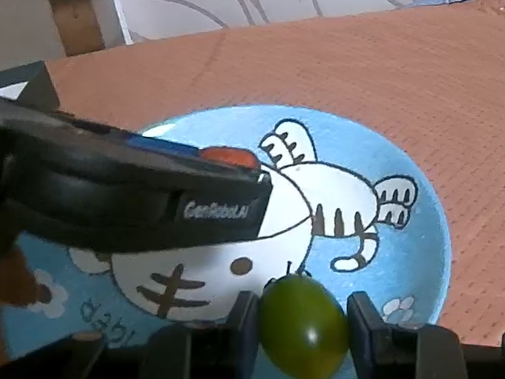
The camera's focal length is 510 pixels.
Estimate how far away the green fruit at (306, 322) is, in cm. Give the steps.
Physical size ≈ 2.5 cm
Edges: (271, 361), (332, 296)
Size in pixels = √((332 − 271)² + (361 − 296)²) = 89 px
Distance from the camera = focal length × physical size ÷ size in pixels = 510 × 2.5 ÷ 89 = 14.3 cm
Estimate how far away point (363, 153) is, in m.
0.261
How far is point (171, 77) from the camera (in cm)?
40.3
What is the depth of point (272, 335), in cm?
13.3
